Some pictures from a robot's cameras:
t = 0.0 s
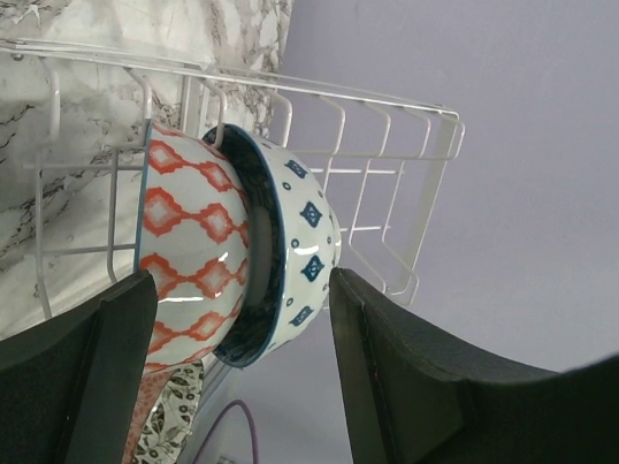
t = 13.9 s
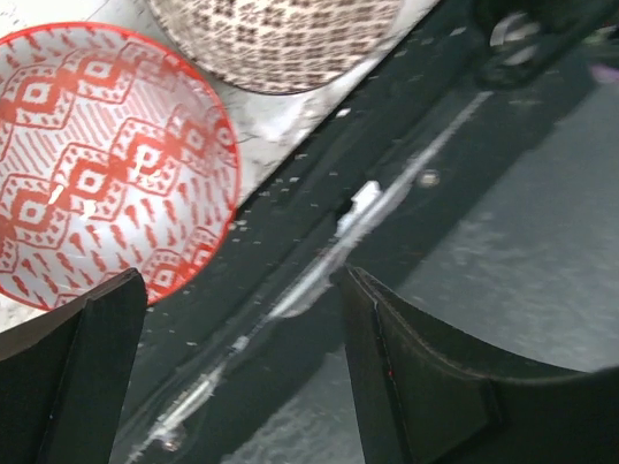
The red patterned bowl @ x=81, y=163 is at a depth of 219 mm.
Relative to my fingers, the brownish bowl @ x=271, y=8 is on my right.
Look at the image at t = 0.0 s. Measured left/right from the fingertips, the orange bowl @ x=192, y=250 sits 17 mm left.
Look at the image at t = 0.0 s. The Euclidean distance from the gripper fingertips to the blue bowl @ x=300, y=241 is 40 mm.
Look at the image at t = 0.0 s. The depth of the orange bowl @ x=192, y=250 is 159 mm.
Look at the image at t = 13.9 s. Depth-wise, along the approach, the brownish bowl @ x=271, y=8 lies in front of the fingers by 139 mm.
